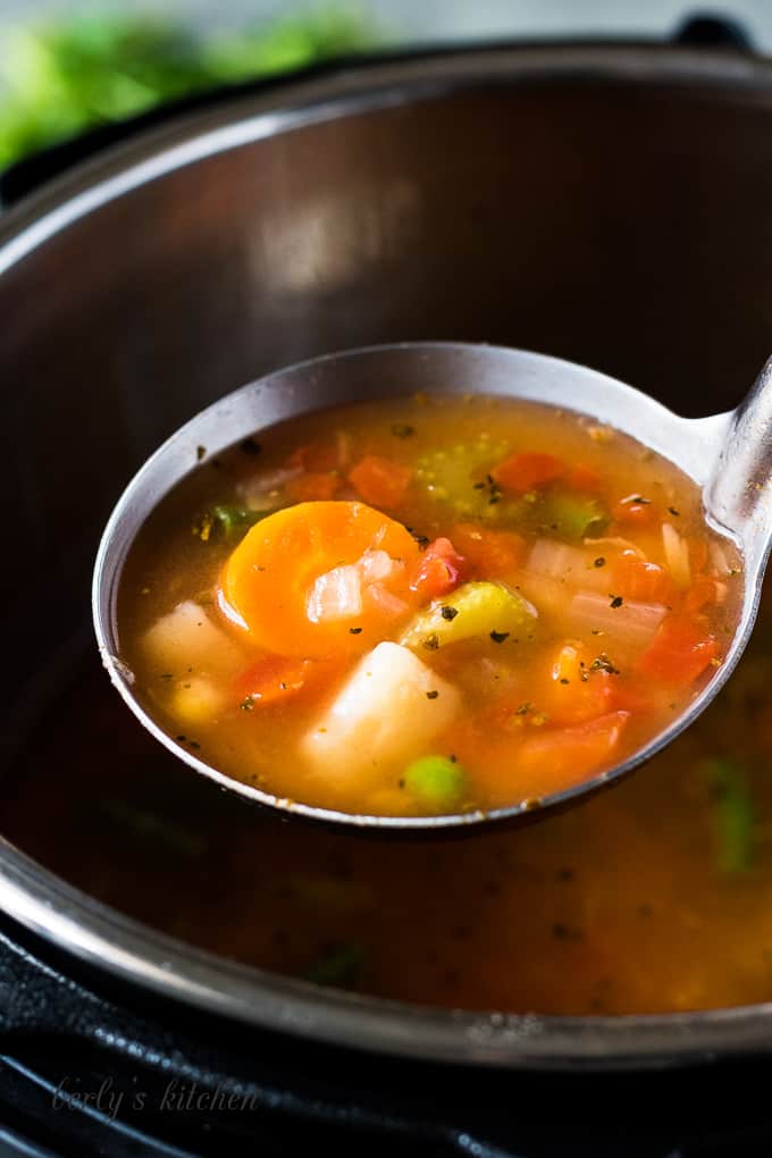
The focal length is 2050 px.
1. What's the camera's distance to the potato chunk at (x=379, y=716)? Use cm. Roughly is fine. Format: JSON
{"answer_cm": 28}
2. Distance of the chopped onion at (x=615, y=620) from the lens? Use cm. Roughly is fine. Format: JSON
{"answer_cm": 29}
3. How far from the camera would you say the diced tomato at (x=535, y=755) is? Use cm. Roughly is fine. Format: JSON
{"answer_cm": 28}
